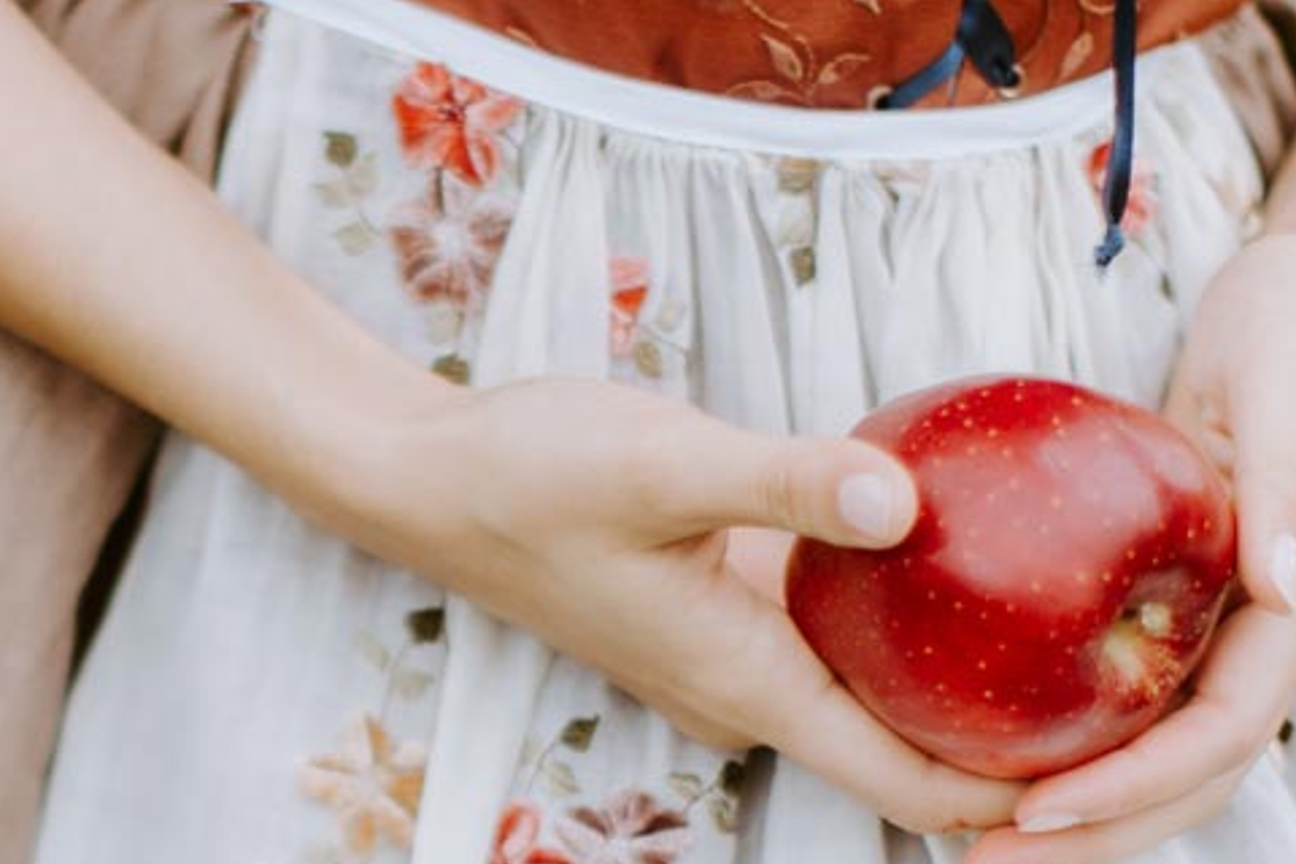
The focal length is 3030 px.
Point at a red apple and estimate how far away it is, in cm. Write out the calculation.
Pixel: (1024, 576)
Endpoints: (846, 684), (1216, 465)
Size in pixels = sqrt((1216 - 846)^2 + (684 - 465)^2) = 430 px
True size: about 7.2 cm
Distance from the camera = focal length * true size / size in pixels = 3030 * 7.2 / 430 = 50.7 cm
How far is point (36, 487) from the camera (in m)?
0.589
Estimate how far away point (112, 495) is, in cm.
59.6
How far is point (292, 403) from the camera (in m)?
0.541
